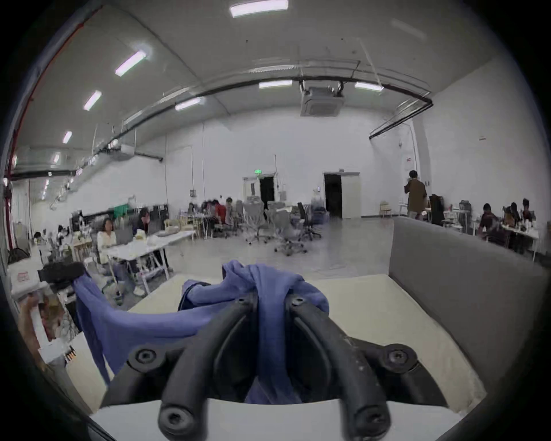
Which of the two, pixel column 399, row 301 or pixel column 326, row 284, is further from the camera? Answer: Pixel column 326, row 284
What's the camera depth reading for pixel column 373, row 330 in metres? Answer: 0.645 m
Which has the larger distance to the camera, pixel column 408, row 237 or pixel column 390, row 340? Answer: Pixel column 408, row 237
How much distance separates the camera from pixel column 414, row 226 in metres? Answer: 0.957 m
